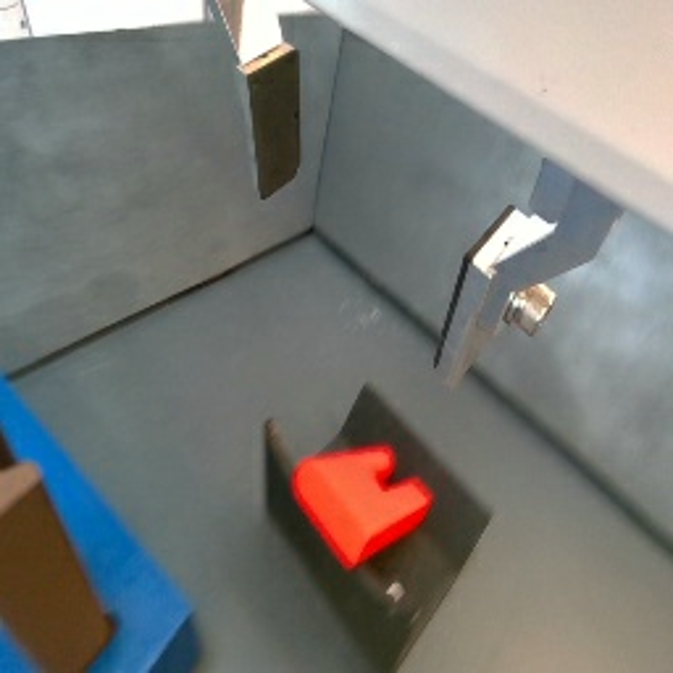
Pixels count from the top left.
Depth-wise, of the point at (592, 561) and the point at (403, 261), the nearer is the point at (592, 561).
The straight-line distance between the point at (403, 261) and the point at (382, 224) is 4.6cm.
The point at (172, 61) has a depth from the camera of 43.8cm.
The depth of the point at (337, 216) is 51.3cm.
